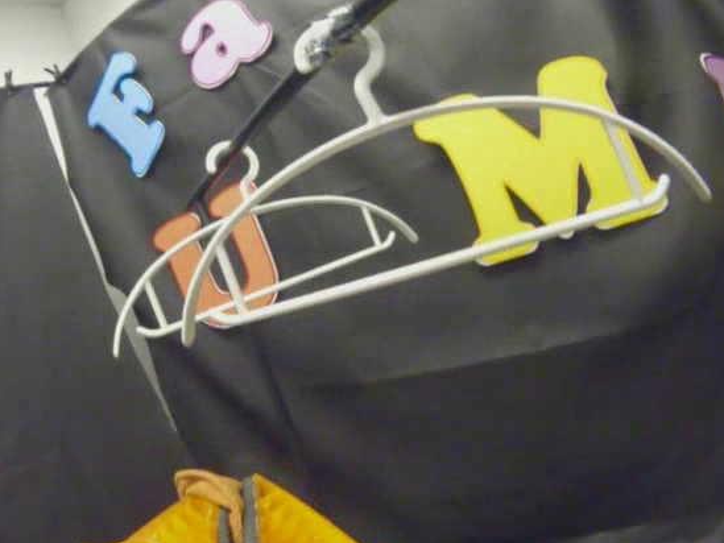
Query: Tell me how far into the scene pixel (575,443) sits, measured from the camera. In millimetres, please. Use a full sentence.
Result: Pixel (575,443) appears at a camera distance of 663mm.
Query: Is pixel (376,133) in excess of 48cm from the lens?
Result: no
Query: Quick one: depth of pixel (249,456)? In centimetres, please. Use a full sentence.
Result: Seen from the camera, pixel (249,456) lies at a depth of 94.0cm.
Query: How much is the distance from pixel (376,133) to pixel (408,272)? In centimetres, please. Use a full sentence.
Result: A straight line from pixel (376,133) to pixel (408,272) would be 10.3cm long.
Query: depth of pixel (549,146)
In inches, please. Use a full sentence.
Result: From the lens, pixel (549,146) is about 24.7in away.
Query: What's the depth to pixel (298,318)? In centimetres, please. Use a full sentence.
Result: In camera coordinates, pixel (298,318) has a depth of 84.4cm.
